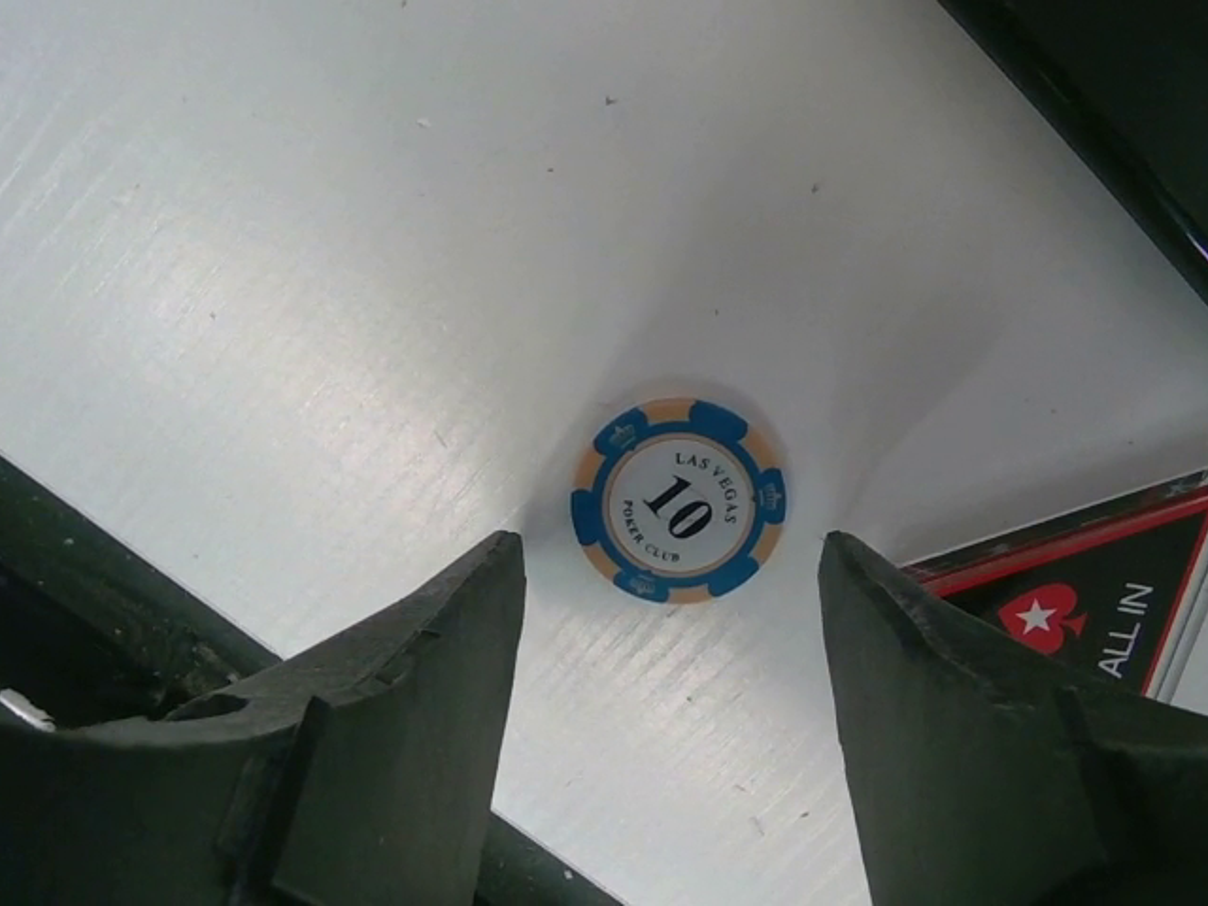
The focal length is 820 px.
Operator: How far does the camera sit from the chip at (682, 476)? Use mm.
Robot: about 153 mm
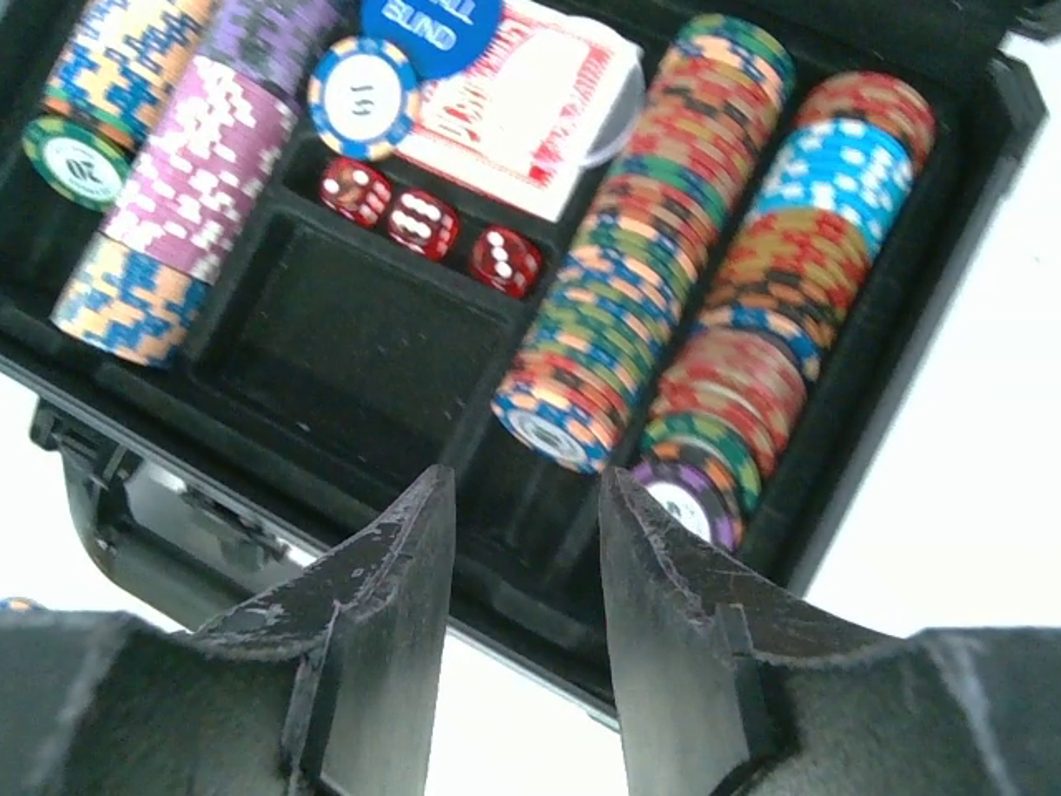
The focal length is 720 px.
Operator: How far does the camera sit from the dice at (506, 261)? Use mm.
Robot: about 239 mm
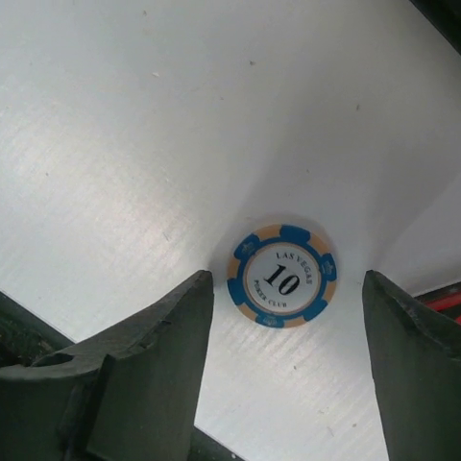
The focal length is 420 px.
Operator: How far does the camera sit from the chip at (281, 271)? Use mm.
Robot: about 153 mm
